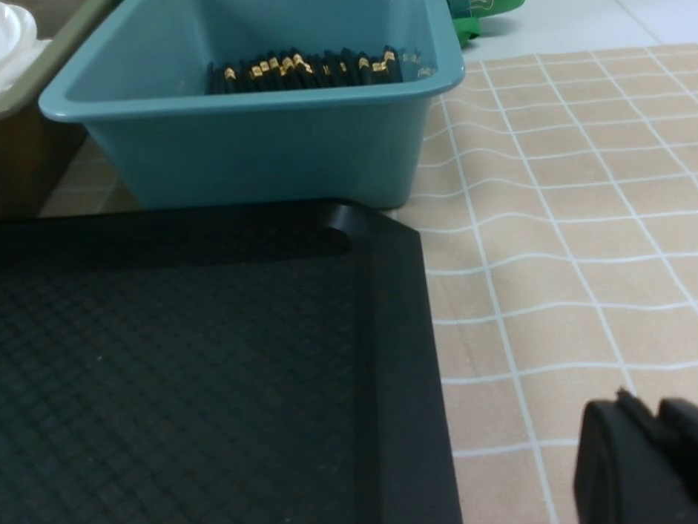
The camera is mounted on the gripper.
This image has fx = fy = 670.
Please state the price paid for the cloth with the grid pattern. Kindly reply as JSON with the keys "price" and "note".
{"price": null, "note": "The price cannot be determined from the photo."}
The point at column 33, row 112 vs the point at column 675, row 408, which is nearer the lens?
Out of the point at column 33, row 112 and the point at column 675, row 408, closest to the camera is the point at column 675, row 408.
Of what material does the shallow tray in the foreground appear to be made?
Moulded plastic.
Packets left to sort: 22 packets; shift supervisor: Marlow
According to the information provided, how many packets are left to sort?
There are 22 packets left to sort.
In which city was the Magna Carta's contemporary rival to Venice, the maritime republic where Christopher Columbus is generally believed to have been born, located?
It was located in Genoa, in present-day Italy.
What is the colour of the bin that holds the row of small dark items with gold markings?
The bin is teal blue.
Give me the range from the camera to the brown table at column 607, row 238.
From where the picture was taken, the brown table at column 607, row 238 is about 0.376 m away.
